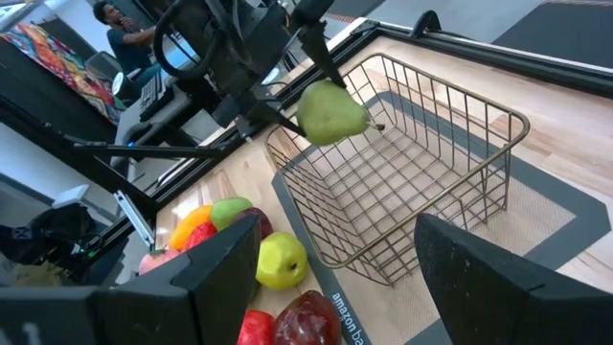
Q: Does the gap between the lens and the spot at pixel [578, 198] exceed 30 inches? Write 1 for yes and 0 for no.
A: 0
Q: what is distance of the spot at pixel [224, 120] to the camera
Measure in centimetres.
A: Roughly 33.7 centimetres from the viewpoint.
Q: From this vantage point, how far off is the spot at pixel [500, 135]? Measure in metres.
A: The camera is 0.411 metres from the spot at pixel [500, 135].
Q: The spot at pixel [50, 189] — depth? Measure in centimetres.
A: 179.7 centimetres.
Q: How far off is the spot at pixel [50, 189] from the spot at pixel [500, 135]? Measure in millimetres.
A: approx 2260 millimetres
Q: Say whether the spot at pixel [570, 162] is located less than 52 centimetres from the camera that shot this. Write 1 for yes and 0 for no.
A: 1
